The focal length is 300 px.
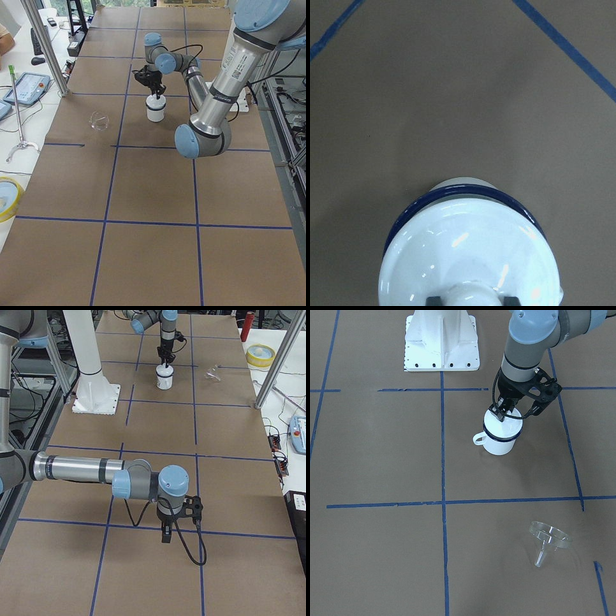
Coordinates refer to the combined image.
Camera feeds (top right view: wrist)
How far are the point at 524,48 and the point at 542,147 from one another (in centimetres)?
9.6

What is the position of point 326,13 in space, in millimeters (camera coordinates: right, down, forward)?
(-134, -137, 285)

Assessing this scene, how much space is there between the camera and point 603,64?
28.4cm

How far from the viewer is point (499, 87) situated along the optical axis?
28.6 centimetres

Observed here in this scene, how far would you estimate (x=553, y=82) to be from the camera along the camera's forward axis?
0.29 meters

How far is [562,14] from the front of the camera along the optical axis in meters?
0.28

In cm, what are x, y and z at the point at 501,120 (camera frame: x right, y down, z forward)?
(3.7, -3.1, 28.8)

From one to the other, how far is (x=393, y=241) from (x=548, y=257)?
0.09 m

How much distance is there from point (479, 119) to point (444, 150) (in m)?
0.05

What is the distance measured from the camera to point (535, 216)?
29.1 centimetres

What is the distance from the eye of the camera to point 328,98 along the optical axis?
288mm

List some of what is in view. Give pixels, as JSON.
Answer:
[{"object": "lid", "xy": [464, 256]}]

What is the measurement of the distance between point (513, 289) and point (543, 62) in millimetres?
207

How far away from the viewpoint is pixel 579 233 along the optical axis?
0.956 ft

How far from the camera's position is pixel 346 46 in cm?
28.6
